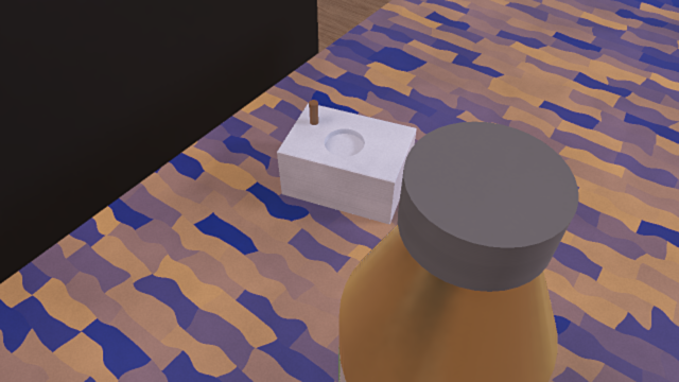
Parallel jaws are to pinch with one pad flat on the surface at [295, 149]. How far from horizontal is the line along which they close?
89°

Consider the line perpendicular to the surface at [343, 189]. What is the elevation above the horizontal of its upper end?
0°

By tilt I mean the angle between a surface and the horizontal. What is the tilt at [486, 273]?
90°

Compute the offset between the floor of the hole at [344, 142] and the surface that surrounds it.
0.4 cm

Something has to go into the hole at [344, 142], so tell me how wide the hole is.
2.2 cm

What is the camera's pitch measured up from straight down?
42°

